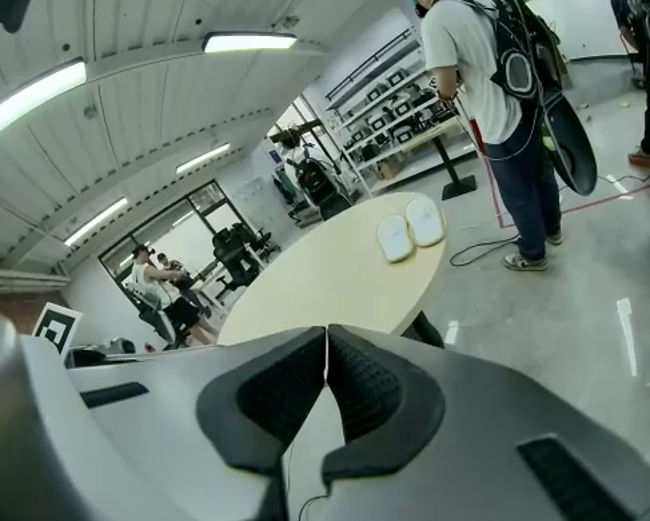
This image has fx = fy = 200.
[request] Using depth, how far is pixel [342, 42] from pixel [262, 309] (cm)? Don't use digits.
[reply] Four hundred nineteen centimetres
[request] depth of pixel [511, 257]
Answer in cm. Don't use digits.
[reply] Ninety-four centimetres
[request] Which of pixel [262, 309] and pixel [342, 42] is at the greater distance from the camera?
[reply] Pixel [342, 42]
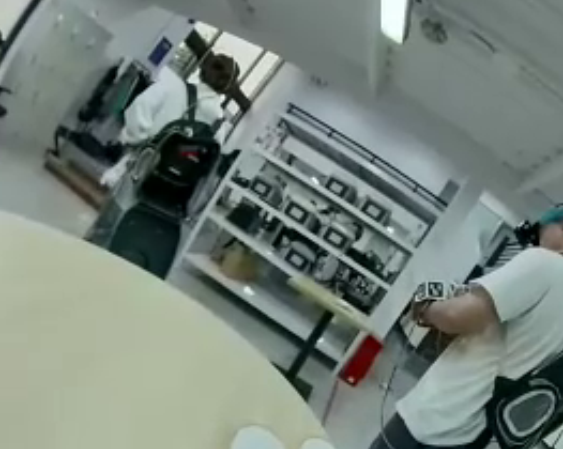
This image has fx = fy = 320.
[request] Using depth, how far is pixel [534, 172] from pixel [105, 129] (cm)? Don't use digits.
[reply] Five hundred eighty-eight centimetres
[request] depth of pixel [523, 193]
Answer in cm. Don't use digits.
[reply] Two hundred ninety-nine centimetres
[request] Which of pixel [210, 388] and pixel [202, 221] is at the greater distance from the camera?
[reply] Pixel [202, 221]
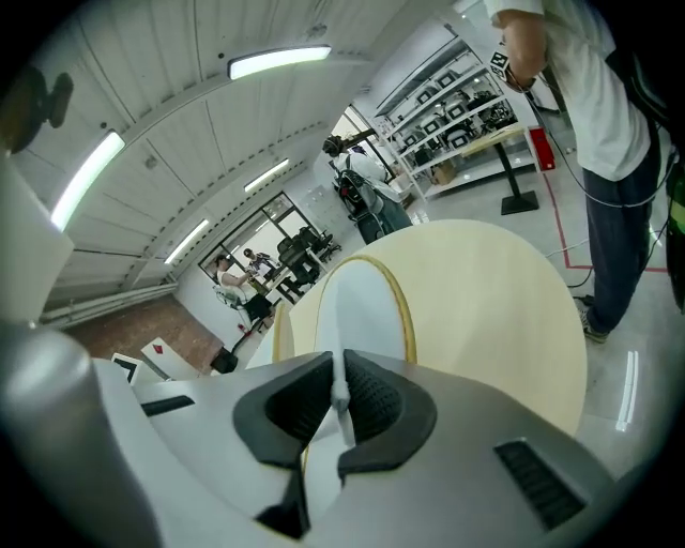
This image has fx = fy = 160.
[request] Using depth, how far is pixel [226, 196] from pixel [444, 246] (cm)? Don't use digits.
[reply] Four hundred thirty-four centimetres
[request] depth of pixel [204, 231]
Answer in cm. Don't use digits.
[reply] Three hundred fifty-eight centimetres
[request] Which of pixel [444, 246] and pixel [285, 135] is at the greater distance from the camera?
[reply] Pixel [285, 135]
